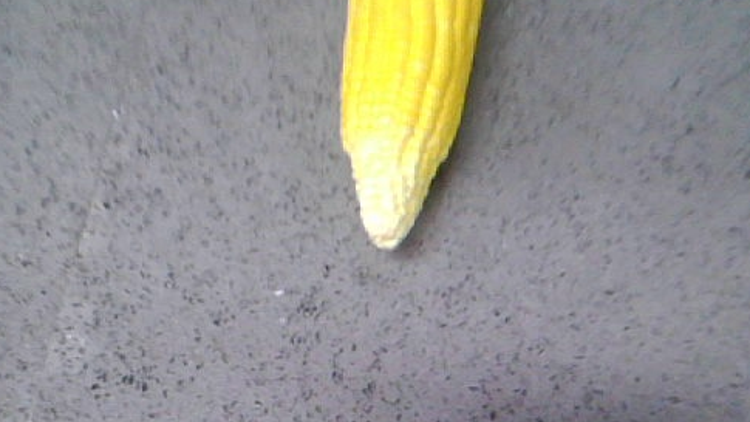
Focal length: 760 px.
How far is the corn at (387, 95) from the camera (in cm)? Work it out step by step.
True size ~ 4.1 cm
Opposite edges: (341, 90), (463, 105)
Apparent size = sqrt((463 - 341)**2 + (105 - 90)**2) = 123 px
Depth = focal length * true size / apparent size = 760 * 4.1 / 123 = 25.3 cm
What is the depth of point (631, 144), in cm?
28.5
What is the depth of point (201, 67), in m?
0.30
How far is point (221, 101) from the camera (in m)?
0.29
